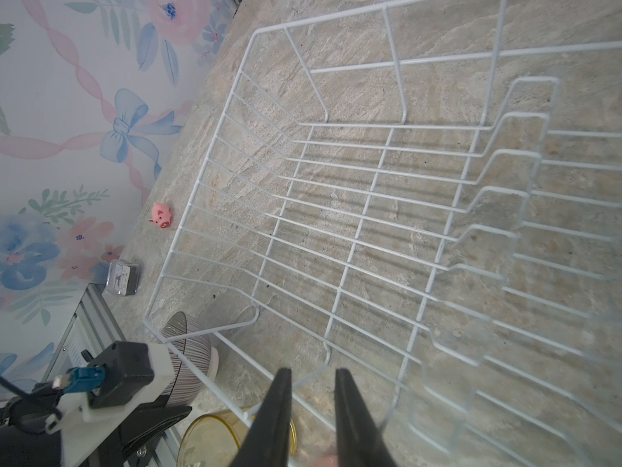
Estimate depth: point (373, 296). Tell me briefly.
=> Approximately 27.6 cm.
Please report the distance between the lens and point (275, 365). Tell me briefly.
=> 31.4 cm from the camera.
What depth does the camera see point (592, 322) at? Tell me briefly.
=> Around 19.1 cm.
